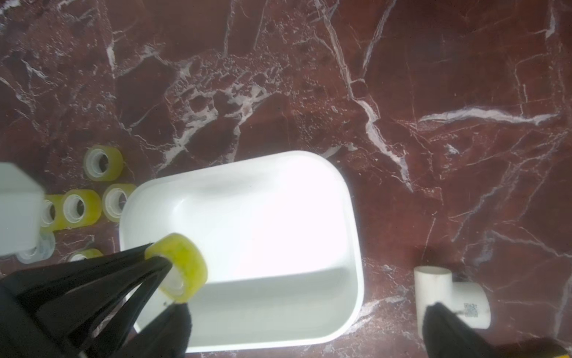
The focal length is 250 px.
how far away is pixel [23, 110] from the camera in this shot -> 40.9 cm or so.
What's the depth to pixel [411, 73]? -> Maybe 26.7 cm.
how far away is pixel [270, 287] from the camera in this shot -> 29.9 cm, roughly.
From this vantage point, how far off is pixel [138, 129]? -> 35.7 cm or so.
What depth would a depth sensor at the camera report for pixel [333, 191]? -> Depth: 28.0 cm.
